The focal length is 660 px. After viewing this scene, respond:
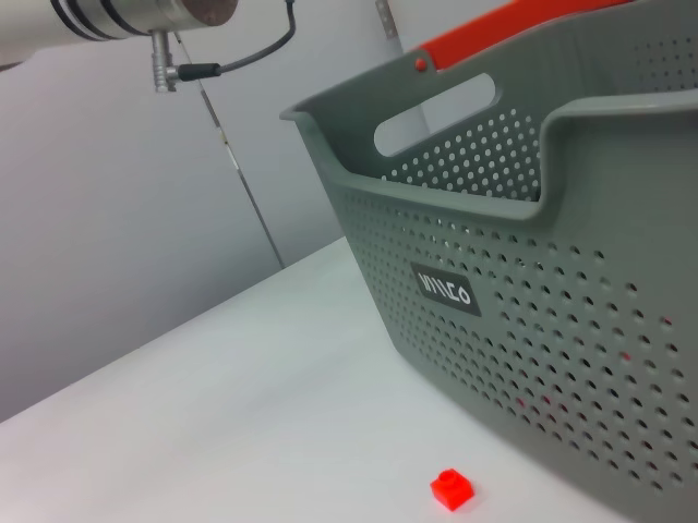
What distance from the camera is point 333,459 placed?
41.2cm

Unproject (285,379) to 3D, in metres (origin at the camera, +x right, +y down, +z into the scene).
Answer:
(-0.055, 0.090, 0.518)

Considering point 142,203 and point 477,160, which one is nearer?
point 477,160

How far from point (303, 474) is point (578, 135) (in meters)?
0.29

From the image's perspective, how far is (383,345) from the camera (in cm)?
50.9

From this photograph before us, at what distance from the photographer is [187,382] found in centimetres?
57.6

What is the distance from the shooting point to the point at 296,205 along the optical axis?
2.680 feet

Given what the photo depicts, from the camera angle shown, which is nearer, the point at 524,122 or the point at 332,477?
the point at 332,477

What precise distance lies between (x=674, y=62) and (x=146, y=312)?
0.61 meters

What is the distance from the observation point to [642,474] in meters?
0.26

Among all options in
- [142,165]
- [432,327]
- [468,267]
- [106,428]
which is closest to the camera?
[468,267]

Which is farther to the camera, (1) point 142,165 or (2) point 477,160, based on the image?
(1) point 142,165

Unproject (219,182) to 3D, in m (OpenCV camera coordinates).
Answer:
(-0.160, -0.098, 0.779)

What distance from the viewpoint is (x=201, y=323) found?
69.0 cm

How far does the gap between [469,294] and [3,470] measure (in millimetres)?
458

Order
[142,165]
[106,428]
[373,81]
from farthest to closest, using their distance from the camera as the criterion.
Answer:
[142,165] → [106,428] → [373,81]

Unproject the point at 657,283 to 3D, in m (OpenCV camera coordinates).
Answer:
(0.091, 0.006, 0.202)

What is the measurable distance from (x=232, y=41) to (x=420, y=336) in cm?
48.1

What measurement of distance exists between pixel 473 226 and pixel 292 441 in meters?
0.24

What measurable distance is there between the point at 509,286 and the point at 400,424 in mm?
177

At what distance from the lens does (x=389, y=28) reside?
0.75 m

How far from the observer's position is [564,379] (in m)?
0.27

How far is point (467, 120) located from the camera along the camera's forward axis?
499 millimetres
